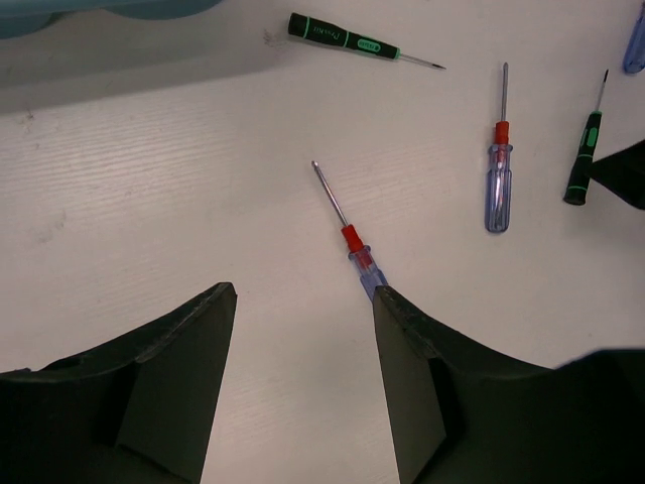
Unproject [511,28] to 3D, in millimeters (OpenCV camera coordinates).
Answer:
(185, -211, 374)

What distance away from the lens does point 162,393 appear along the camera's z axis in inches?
3.28

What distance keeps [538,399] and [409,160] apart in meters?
0.33

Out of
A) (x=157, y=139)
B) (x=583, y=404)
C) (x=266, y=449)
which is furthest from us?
(x=266, y=449)

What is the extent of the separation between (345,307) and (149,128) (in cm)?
21.3

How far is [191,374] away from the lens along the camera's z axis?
102mm

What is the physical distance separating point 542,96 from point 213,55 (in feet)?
1.03

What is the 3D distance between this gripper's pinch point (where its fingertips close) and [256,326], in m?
0.19

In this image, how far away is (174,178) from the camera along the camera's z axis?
1.008 feet

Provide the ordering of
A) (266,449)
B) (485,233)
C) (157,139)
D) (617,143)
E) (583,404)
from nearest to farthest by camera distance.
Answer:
(583,404), (157,139), (266,449), (485,233), (617,143)

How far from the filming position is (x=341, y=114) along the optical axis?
0.34m

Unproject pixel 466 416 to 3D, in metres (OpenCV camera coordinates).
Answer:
(0.023, 0.026, 0.061)

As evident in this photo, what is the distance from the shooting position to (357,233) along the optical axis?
0.34 meters

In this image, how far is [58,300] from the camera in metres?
0.29

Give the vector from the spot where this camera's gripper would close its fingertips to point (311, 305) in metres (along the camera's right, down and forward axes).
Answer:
(0.000, 0.031, 0.185)

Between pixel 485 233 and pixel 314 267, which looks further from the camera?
pixel 485 233

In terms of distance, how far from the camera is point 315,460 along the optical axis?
1.108 feet

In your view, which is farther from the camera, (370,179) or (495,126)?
(495,126)

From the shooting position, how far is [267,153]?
0.32 m

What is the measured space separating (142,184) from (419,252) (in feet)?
0.79

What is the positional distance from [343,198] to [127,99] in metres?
0.19

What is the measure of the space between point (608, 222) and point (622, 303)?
0.09 metres

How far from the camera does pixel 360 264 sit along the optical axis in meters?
0.33

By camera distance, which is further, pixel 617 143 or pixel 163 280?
pixel 617 143

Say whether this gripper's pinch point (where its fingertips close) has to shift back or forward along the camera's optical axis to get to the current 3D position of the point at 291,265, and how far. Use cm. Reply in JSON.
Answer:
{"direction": "forward", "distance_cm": 18.0}

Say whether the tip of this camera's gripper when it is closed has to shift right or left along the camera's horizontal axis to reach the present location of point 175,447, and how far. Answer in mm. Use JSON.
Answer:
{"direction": "left", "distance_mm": 28}

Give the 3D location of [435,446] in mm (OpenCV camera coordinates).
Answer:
(23, 38, 75)
